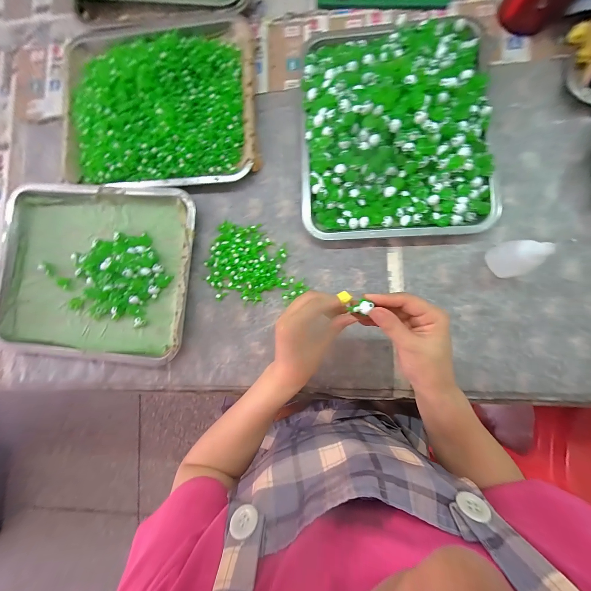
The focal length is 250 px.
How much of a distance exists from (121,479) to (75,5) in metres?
1.537

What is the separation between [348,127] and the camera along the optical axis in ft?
1.084

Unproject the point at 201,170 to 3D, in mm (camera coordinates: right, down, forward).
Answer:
(-142, -188, 385)

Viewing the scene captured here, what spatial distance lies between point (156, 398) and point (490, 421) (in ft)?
4.229

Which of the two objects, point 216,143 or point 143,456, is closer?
point 216,143

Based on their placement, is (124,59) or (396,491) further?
(124,59)

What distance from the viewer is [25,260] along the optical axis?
416 mm

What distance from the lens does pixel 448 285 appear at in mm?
355

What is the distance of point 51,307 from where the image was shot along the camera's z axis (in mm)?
405

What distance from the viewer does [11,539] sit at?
3.900ft

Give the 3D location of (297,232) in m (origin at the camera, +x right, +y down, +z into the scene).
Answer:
(0.003, -0.093, 0.380)

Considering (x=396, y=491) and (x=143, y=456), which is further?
(x=143, y=456)

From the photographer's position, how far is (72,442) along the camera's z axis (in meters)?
1.207

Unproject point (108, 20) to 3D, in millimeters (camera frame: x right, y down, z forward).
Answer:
(-305, -449, 416)

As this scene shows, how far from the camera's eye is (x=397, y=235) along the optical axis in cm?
35.0

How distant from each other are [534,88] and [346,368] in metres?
0.468

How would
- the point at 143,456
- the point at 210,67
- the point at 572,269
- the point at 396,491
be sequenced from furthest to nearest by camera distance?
the point at 143,456 > the point at 210,67 > the point at 572,269 > the point at 396,491

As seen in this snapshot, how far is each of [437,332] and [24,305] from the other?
1.964 feet

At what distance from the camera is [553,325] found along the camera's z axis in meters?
0.336

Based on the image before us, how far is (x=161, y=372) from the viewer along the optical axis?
0.386 metres

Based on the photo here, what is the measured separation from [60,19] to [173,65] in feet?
0.801

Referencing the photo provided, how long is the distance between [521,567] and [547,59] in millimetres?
572

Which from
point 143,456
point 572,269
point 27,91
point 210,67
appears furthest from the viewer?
point 143,456
